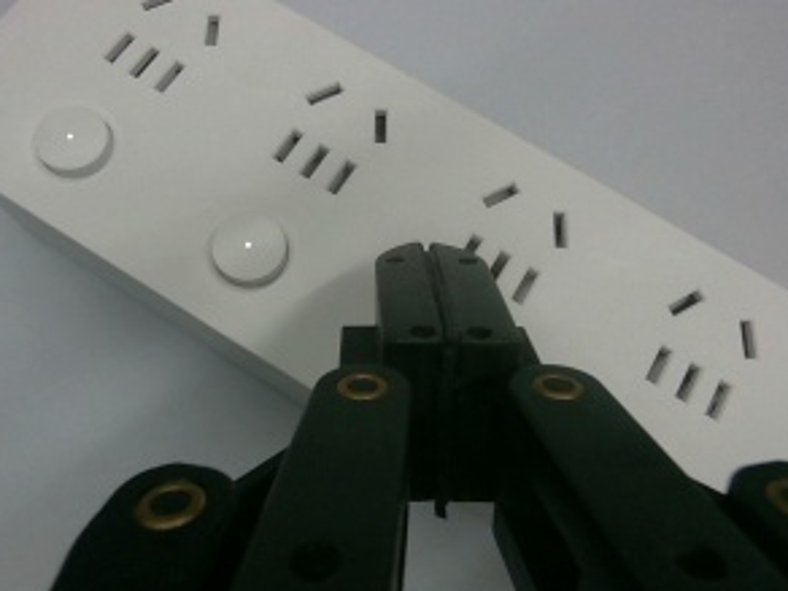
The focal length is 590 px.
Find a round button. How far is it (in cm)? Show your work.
Pixel: (74, 133)
Endpoints: (48, 167), (98, 117)
Apparent size = √((98 - 48)² + (167 - 117)²) = 71 px
Real size ≈ 1.4 cm
Distance from the camera = focal length · real size / apparent size = 590 · 1.4 / 71 = 11.6 cm
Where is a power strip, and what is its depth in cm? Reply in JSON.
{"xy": [184, 130], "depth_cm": 11.7}
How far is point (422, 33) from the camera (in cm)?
16.5
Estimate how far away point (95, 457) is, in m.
0.130
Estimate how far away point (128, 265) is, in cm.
11.0
